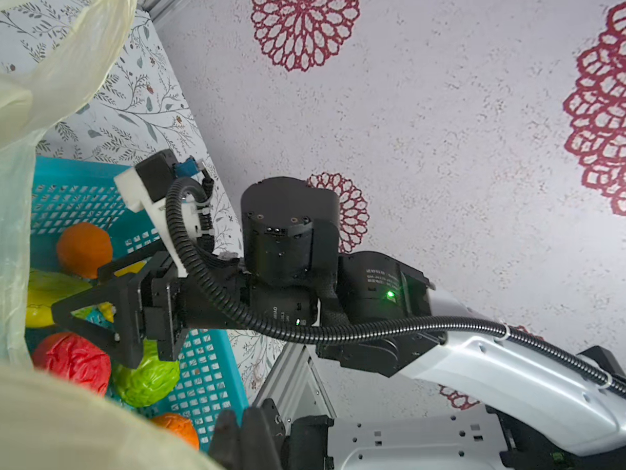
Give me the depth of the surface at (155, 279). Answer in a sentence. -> From the viewpoint of this photo, the surface at (155, 279) is 9.1 inches away.
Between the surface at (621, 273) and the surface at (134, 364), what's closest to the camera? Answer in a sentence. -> Looking at the surface at (621, 273) and the surface at (134, 364), the camera sits closer to the surface at (134, 364).
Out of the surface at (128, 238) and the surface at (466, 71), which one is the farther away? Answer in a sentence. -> Between the surface at (128, 238) and the surface at (466, 71), the one lying at greater depth is the surface at (466, 71).
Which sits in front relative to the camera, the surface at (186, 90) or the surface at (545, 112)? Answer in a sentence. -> Of the surface at (186, 90) and the surface at (545, 112), the one in front from the camera's view is the surface at (545, 112).
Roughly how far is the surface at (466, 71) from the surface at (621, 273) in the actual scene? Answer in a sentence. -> Going straight from the surface at (466, 71) to the surface at (621, 273) covers 15.0 inches.
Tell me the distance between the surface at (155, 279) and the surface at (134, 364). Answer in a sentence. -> Measured point to point, the surface at (155, 279) and the surface at (134, 364) are 2.3 inches apart.
